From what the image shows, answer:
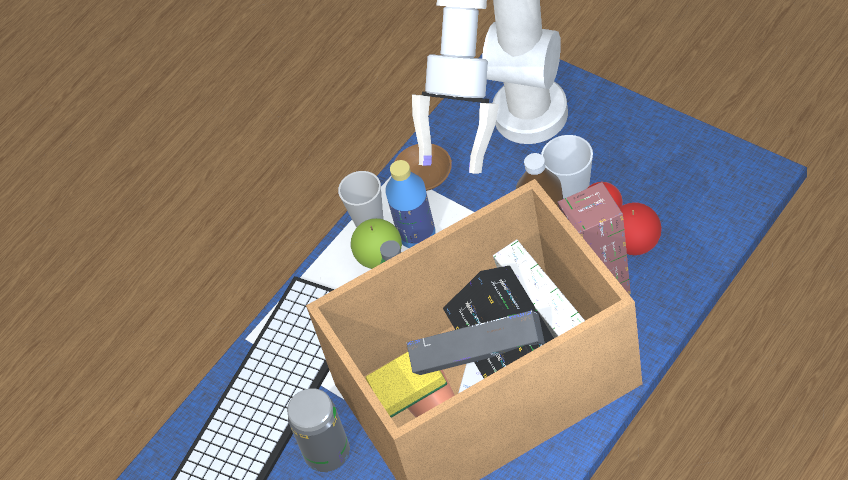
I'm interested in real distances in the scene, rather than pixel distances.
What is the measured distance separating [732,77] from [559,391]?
64.33 inches

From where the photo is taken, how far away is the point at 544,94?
282.9cm

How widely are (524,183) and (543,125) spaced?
0.872 feet

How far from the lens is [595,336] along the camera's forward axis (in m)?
2.416

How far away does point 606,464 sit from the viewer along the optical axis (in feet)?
11.181

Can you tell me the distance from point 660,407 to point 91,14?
5.853ft

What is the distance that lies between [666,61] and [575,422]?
159.9cm

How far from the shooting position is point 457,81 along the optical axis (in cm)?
247.4

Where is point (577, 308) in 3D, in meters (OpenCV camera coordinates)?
(0.231, 0.103, 2.650)

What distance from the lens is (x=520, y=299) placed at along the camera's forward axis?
2.484 m

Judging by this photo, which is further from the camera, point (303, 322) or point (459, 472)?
point (303, 322)

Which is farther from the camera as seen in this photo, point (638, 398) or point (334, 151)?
point (334, 151)

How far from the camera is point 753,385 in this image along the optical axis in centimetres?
346.1

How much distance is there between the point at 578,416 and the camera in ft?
8.367

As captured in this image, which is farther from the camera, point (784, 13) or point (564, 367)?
point (784, 13)

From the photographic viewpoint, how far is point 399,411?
252.4 cm

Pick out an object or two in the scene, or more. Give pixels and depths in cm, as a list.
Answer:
- jar (318,430): 248.1 cm
- cup (569,162): 280.1 cm

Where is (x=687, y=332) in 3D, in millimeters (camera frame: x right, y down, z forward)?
(392, 138, 2623)
